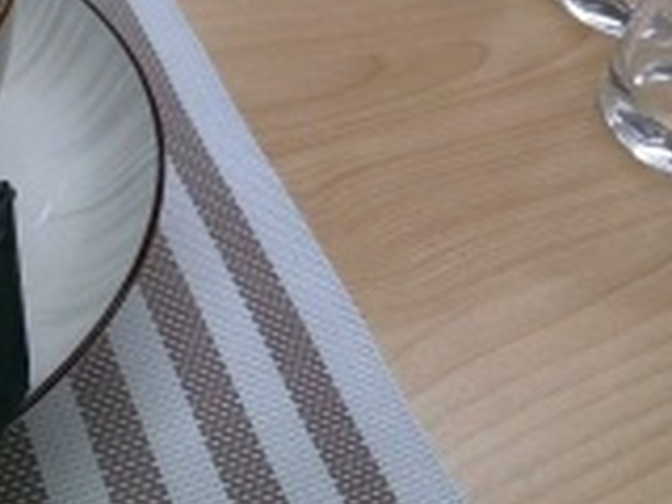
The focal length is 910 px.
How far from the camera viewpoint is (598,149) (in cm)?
29.3

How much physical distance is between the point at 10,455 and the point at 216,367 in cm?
4.8

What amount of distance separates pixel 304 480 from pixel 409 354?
4.3 centimetres

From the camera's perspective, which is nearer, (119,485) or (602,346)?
(119,485)

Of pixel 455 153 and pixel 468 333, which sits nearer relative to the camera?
pixel 468 333

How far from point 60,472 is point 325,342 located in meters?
0.068

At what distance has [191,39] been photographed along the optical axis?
27.9 centimetres

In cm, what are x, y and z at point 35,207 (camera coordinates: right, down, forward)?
(-7.3, -1.1, 22.1)

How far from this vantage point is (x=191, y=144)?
25.2cm

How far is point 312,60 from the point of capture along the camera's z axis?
0.943 ft

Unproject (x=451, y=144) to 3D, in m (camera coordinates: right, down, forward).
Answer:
(0.035, -0.033, 0.278)

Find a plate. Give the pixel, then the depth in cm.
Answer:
[90, 157], 22.0 cm

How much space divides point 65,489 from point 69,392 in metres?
0.022

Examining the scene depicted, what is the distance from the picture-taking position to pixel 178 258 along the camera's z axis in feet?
0.747

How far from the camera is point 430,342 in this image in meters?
0.231

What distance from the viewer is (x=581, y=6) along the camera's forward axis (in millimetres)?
336

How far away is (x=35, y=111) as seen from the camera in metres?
0.235

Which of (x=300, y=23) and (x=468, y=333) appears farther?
(x=300, y=23)
